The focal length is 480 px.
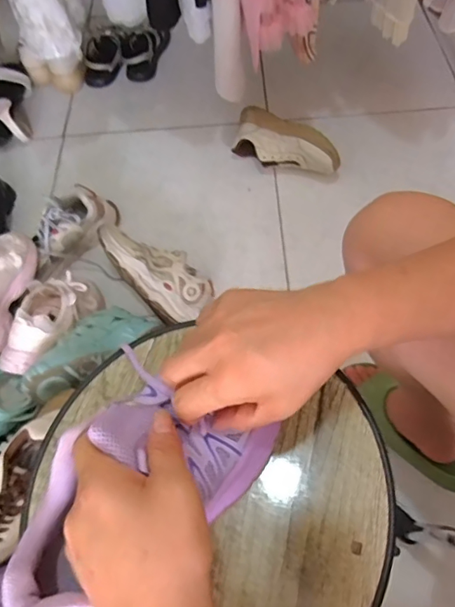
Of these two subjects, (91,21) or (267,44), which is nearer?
(267,44)

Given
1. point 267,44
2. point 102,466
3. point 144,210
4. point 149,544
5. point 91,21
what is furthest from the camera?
point 91,21

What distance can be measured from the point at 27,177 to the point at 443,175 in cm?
92.7

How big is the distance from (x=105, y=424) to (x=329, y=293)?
16.2cm

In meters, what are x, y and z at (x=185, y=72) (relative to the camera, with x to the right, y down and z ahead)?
(-0.119, -0.653, 1.315)

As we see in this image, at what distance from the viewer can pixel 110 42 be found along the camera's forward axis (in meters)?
1.218

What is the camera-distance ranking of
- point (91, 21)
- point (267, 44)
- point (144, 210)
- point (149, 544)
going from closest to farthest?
point (149, 544) → point (267, 44) → point (144, 210) → point (91, 21)

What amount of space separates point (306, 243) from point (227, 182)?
0.226 metres

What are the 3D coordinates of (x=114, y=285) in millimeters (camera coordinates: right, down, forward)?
(-217, -39, 963)

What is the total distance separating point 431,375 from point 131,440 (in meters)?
0.261

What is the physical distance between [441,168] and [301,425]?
0.826 m

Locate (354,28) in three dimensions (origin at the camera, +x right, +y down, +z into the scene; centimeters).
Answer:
(30.2, -65.5, 106.2)

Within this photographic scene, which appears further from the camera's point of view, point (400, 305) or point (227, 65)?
point (227, 65)

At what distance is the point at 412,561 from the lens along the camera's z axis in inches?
28.31

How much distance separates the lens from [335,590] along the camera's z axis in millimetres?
364

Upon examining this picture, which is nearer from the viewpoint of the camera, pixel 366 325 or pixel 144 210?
pixel 366 325

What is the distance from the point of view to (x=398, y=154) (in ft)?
3.390

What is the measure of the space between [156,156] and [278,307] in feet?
2.788

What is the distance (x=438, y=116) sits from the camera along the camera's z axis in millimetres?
1072

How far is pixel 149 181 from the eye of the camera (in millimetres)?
1056

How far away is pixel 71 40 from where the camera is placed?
85.0cm

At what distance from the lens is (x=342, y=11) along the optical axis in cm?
105.2

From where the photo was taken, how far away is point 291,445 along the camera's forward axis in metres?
0.411
